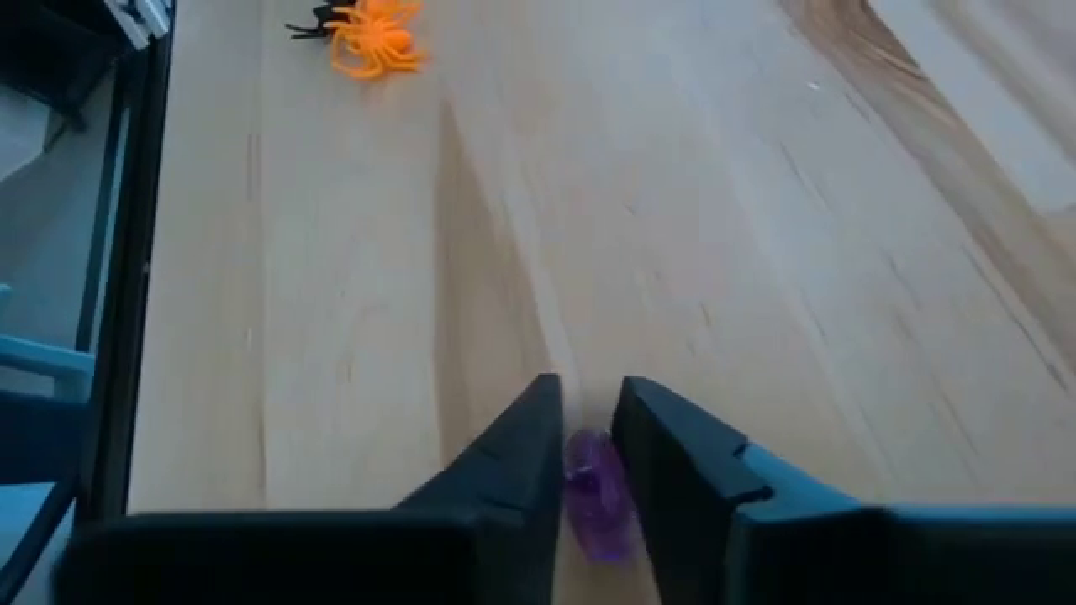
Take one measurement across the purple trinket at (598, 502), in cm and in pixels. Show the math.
True size: about 2.3 cm
Edges: (580, 431), (613, 562)
Size in the image = sqrt((613 - 580)^2 + (562 - 431)^2) = 135 px
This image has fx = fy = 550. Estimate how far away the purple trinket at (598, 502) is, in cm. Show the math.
Distance = focal length * true size / size in the image = 550 * 2.3 / 135 = 9.4 cm
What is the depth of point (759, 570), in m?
0.053
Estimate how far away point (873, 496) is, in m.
0.085
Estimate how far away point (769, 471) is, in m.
0.067
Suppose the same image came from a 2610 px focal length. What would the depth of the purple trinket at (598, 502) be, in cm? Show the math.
Distance = focal length * true size / size in the image = 2610 * 2.3 / 135 = 44.5 cm
